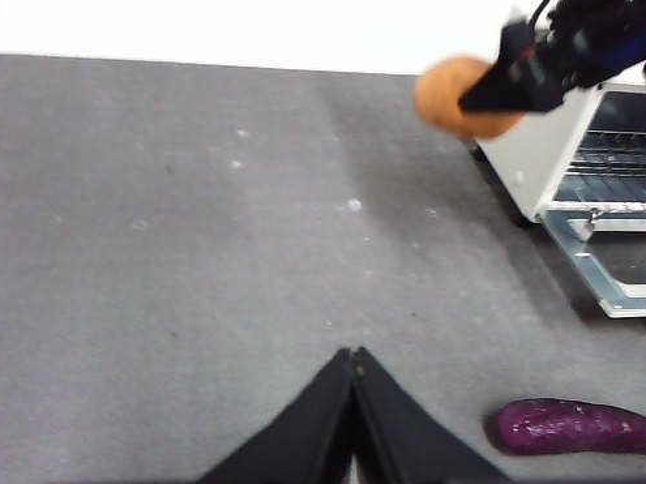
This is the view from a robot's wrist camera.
what's the real distance the eggplant near (577, 427) to the potato near (460, 93)
In cm, please. No need to be exact.
28
Which is nearer to the camera, would you say: the potato near (460, 93) or the spot at pixel (61, 86)?
potato near (460, 93)
From where the camera sits, does the spot at pixel (273, 125) lie nearer than the eggplant near (577, 427)?
no
the depth at the spot at pixel (193, 33) in cm? No need to be exact.
85
I wonder if the spot at pixel (150, 266) is further away from the camera than the spot at pixel (512, 247).
no
Give me the direct distance from the spot at pixel (150, 266) to the spot at pixel (202, 282). In cm, please. No need to be exact.
5
Is the spot at pixel (202, 282) less than 30 cm away from where the picture was taken?
no
distance from the spot at pixel (273, 125) to the spot at pixel (178, 330) in cm? No need to be exact.
36
